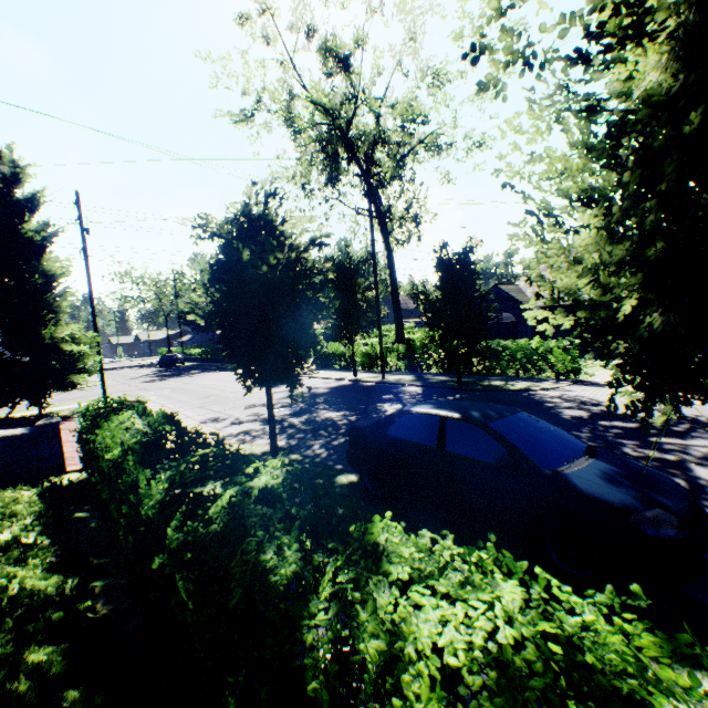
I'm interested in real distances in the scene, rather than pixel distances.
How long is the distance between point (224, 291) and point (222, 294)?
0.10 metres

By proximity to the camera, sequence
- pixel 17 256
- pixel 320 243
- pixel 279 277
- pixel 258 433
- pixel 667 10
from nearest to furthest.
pixel 667 10 < pixel 279 277 < pixel 320 243 < pixel 258 433 < pixel 17 256

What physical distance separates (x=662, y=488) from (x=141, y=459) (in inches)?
234

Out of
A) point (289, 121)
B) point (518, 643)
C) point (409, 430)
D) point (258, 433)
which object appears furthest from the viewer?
point (289, 121)

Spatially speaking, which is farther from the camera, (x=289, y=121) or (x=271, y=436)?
(x=289, y=121)

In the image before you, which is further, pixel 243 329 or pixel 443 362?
pixel 443 362

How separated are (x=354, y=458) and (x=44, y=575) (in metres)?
4.35

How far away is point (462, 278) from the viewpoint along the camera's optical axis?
1481 cm

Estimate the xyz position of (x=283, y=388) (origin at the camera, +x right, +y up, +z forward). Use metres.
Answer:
(-3.93, -1.95, 19.81)

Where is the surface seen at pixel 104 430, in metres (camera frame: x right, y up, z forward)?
(-3.84, -1.18, 5.45)

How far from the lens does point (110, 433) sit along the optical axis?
18.2ft

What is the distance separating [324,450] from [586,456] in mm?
5988

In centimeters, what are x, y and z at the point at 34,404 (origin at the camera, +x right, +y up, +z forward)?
(-1405, -222, 1559)

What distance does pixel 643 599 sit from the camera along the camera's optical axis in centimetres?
149

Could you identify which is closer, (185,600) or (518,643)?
(185,600)

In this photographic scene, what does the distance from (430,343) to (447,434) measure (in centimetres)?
1637

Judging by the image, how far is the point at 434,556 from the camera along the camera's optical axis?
2.01 meters

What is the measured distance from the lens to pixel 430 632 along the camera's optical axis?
1.52 m

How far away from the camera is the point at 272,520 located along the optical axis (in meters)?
2.70

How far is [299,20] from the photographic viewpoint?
19203 millimetres

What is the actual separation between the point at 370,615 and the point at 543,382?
15.6 metres

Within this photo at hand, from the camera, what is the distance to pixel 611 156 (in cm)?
251

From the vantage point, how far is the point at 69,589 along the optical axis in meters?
4.08
